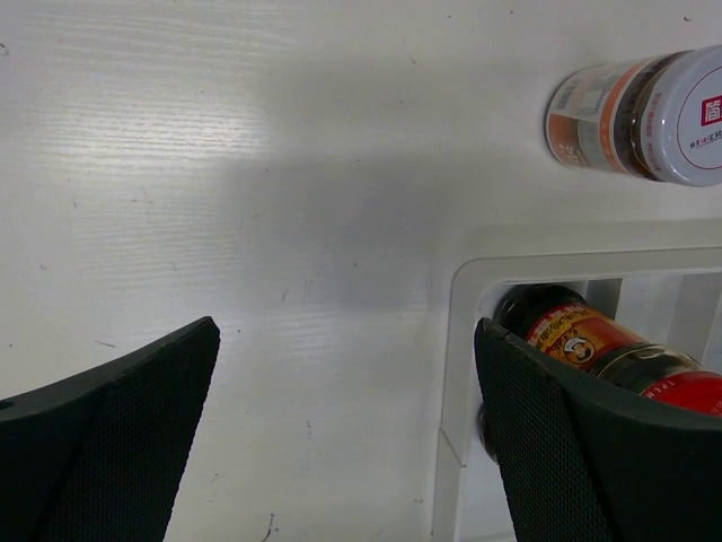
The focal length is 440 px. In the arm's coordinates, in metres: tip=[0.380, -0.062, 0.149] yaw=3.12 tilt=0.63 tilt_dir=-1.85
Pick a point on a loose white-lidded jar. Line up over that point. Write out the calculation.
Loose white-lidded jar: at (643, 113)
Going straight down, the gripper lands at: (312, 243)
Gap right in the picture: about 0.146 m
Gap up in the picture: about 0.073 m
Picture right, in the arm's axes = (cos(yaw), sin(yaw)) = (cos(3.12), sin(3.12)) = (-1.000, 0.022)
Picture up, in the arm's axes = (-sin(yaw), cos(yaw)) = (-0.022, -1.000)
Move = gap right * picture right + gap up * picture up = 0.146 * (-1.000, 0.022) + 0.073 * (-0.022, -1.000) = (-0.148, -0.070) m
Goal = tip + move = (0.380, -0.062) + (-0.148, -0.070) = (0.232, -0.132) m
Length of the move = sqrt((-0.148)^2 + (-0.070)^2) = 0.164 m
Lined up to begin with (within 0.02 m)? 0.164 >= 0.02, so no
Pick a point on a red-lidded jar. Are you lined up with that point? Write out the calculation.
Red-lidded jar: at (598, 350)
Going straight down, the gripper lands at: (312, 243)
Gap right in the picture: about 0.138 m
Gap up in the picture: about -0.041 m
Picture right, in the arm's axes = (cos(yaw), sin(yaw)) = (cos(3.12), sin(3.12)) = (-1.000, 0.022)
Picture up, in the arm's axes = (-sin(yaw), cos(yaw)) = (-0.022, -1.000)
Move = gap right * picture right + gap up * picture up = 0.138 * (-1.000, 0.022) + (-0.041) * (-0.022, -1.000) = (-0.137, 0.044) m
Goal = tip + move = (0.380, -0.062) + (-0.137, 0.044) = (0.243, -0.018) m
Length of the move = sqrt((-0.137)^2 + 0.044^2) = 0.144 m
Lined up (within 0.02 m)? 0.144 >= 0.02, so no
